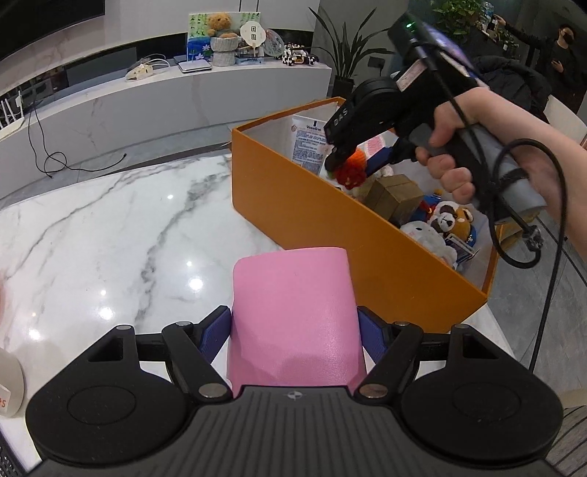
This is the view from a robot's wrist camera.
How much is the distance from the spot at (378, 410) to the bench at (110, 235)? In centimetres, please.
approx. 34.7cm
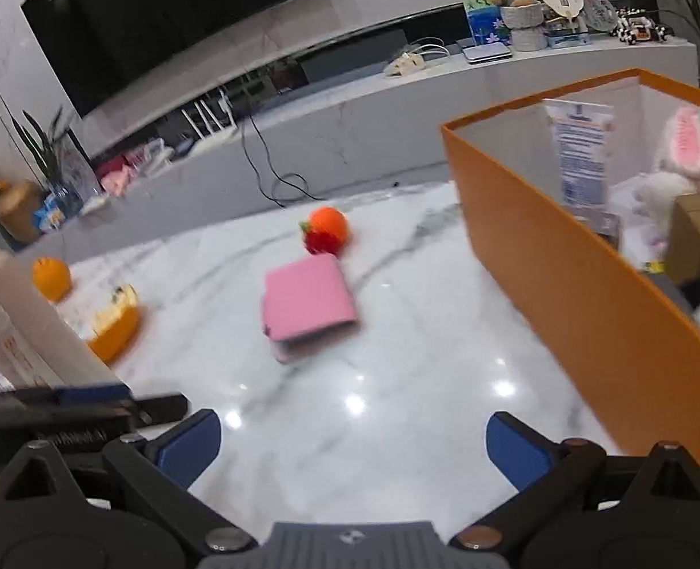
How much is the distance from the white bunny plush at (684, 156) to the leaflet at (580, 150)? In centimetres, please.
approx. 8.3cm
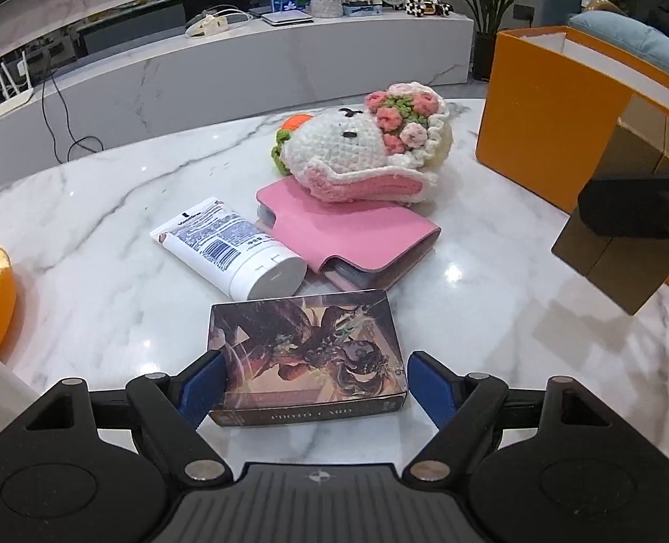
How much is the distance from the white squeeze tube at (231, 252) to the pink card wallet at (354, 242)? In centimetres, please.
approx. 6.6cm
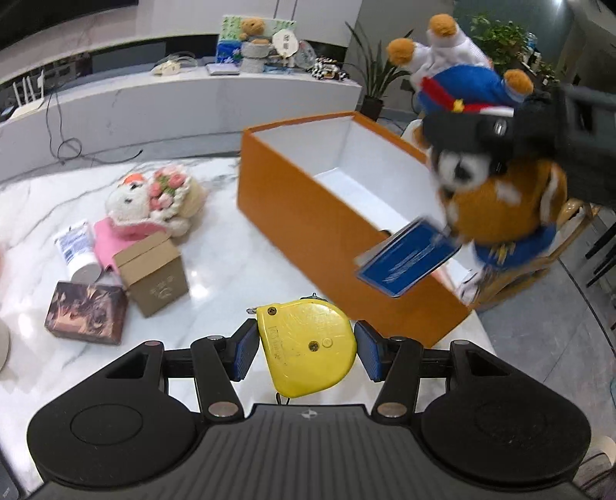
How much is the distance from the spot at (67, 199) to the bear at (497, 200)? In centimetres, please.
approx. 48.7cm
